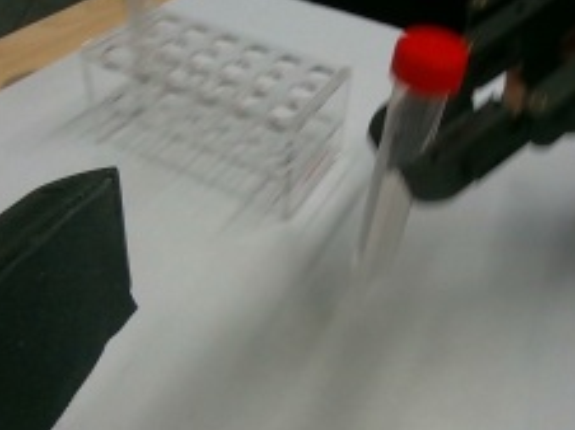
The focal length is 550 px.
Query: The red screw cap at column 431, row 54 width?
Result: 0.8 inches
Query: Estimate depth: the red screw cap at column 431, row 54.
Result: 6.1 inches
